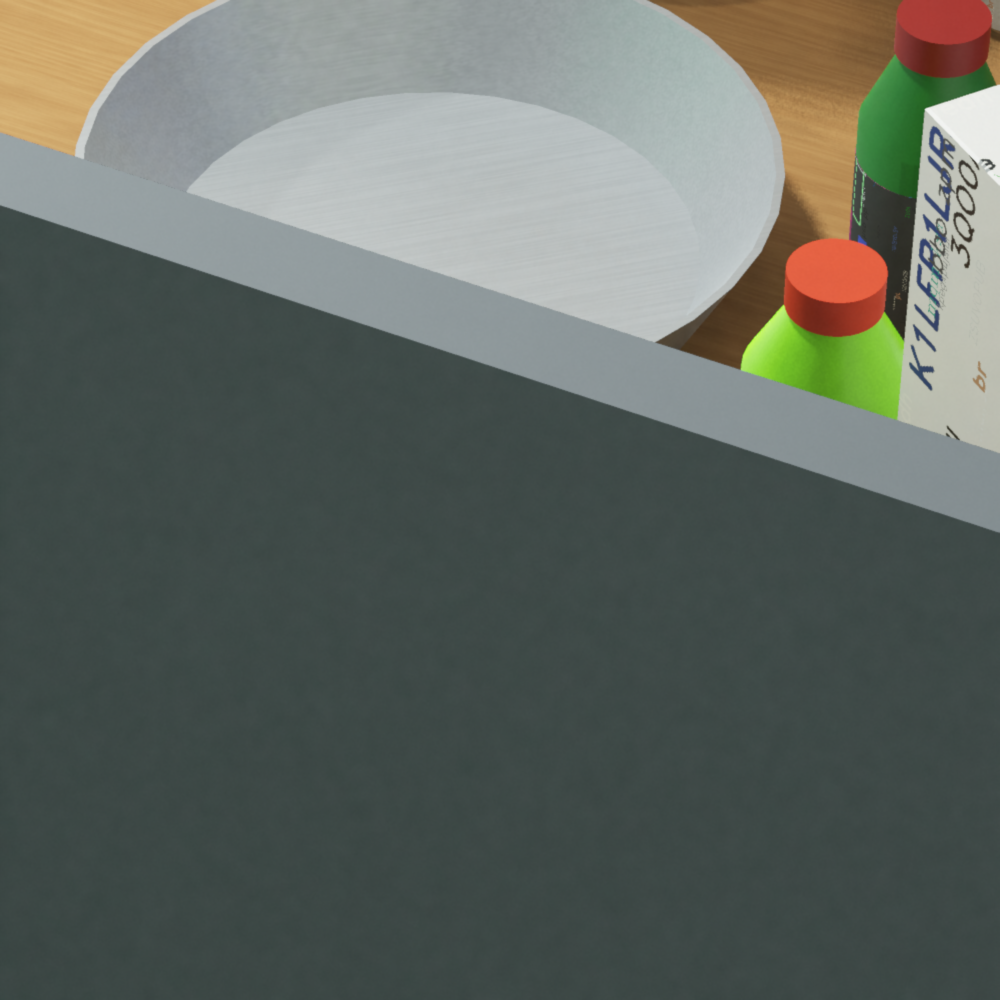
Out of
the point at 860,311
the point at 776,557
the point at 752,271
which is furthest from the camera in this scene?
the point at 752,271

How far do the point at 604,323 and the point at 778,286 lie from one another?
0.214ft

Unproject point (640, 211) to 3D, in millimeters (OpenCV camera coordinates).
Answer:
(49, -101, 1430)

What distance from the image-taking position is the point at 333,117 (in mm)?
1470

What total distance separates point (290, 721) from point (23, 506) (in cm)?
7.2

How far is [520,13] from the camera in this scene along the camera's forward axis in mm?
1471

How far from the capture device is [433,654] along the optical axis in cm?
83.0

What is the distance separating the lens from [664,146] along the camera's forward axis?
1.446 metres

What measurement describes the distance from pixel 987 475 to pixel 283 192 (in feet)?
2.353

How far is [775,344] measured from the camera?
122.5 cm

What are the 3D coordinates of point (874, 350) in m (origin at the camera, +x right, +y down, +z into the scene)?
(0.111, -0.044, 1.218)

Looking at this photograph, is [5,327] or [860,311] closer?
[5,327]

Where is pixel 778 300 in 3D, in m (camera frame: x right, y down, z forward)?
(0.095, -0.068, 1.401)

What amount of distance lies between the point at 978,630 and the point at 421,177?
2.339 ft

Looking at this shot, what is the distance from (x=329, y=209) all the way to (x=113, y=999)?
1.704 ft

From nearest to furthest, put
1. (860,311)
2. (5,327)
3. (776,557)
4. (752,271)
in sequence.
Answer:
(776,557), (5,327), (860,311), (752,271)

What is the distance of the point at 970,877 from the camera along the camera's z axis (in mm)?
797

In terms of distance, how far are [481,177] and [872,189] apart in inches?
6.94

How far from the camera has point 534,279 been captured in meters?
1.403

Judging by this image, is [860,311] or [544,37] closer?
[860,311]

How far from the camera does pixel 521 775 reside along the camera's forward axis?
0.841 m

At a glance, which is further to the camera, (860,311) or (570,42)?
(570,42)

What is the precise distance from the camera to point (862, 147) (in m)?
1.320
